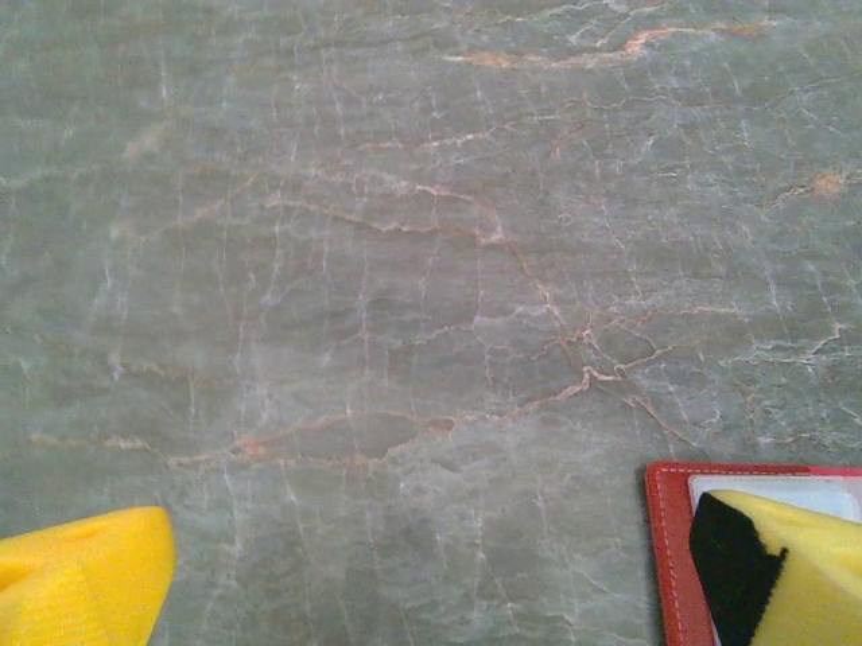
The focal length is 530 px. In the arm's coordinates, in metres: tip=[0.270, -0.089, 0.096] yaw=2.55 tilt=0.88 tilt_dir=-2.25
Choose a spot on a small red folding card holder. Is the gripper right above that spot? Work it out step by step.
Small red folding card holder: pixel (827, 490)
Where the gripper would land: (409, 539)
Offset right in the image ≈ 0.141 m
Offset up in the image ≈ 0.014 m
Image right, in the arm's axes = (cos(yaw), sin(yaw)) = (cos(2.55), sin(2.55)) = (-0.830, 0.558)
Image up, in the arm's axes = (-sin(yaw), cos(yaw)) = (-0.558, -0.830)
Move = offset right × image right + offset up × image up = 0.141 × (-0.830, 0.558) + 0.014 × (-0.558, -0.830) = (-0.125, 0.067) m
New position = tip + move = (0.270, -0.089) + (-0.125, 0.067) = (0.145, -0.022) m
Length of the move = √((-0.125)² + 0.067²) = 0.142 m
Lined up (within 0.02 m)? 0.142 ≥ 0.02, so no
